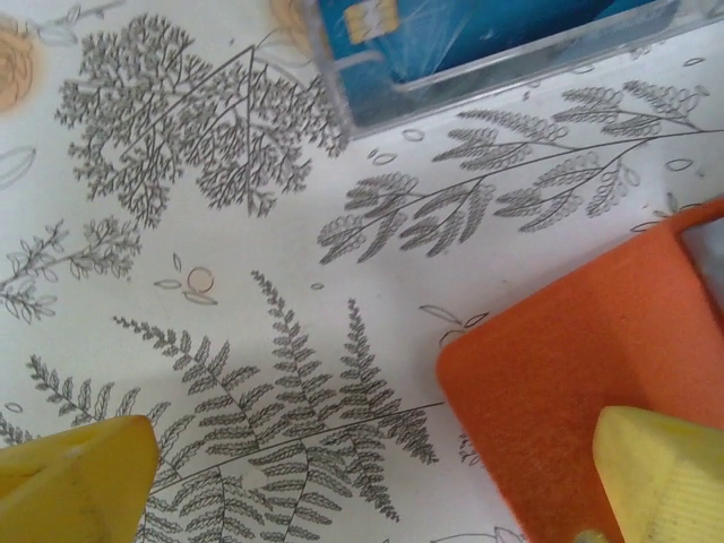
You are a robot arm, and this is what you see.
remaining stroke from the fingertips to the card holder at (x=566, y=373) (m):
0.021
